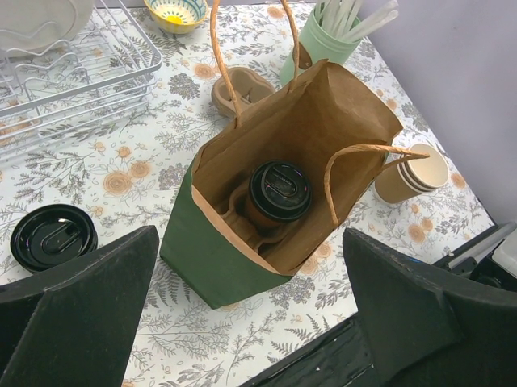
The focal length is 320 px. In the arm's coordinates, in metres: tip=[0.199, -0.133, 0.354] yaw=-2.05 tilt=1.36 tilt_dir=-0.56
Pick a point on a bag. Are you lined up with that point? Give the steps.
Bag: pixel (325, 117)
Going straight down, the gripper lands at: (170, 312)
Error right in the image ≈ 0.132 m
Error up in the image ≈ 0.199 m
Image right, in the arm's axes = (cos(yaw), sin(yaw)) = (cos(-2.05), sin(-2.05)) = (-0.461, -0.887)
Image up, in the arm's axes = (-sin(yaw), cos(yaw)) = (0.887, -0.461)
Move = error right * image right + error up * image up = 0.132 * (-0.461, -0.887) + 0.199 * (0.887, -0.461) = (0.116, -0.209) m
New position = tip + move = (0.199, -0.133) + (0.116, -0.209) = (0.315, -0.342) m
Length of the move = sqrt(0.116^2 + (-0.209)^2) = 0.239 m
Lined up (within 0.02 m)? 0.239 >= 0.02, so no
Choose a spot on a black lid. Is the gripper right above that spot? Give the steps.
Black lid: pixel (279, 185)
Going straight down, the gripper lands at: (170, 312)
Error right in the image ≈ 0.108 m
Error up in the image ≈ 0.147 m
Image right, in the arm's axes = (cos(yaw), sin(yaw)) = (cos(-2.05), sin(-2.05)) = (-0.461, -0.887)
Image up, in the arm's axes = (-sin(yaw), cos(yaw)) = (0.887, -0.461)
Move = error right * image right + error up * image up = 0.108 * (-0.461, -0.887) + 0.147 * (0.887, -0.461) = (0.081, -0.164) m
New position = tip + move = (0.199, -0.133) + (0.081, -0.164) = (0.280, -0.297) m
Length of the move = sqrt(0.081^2 + (-0.164)^2) = 0.183 m
Lined up (within 0.02 m)? 0.183 >= 0.02, so no
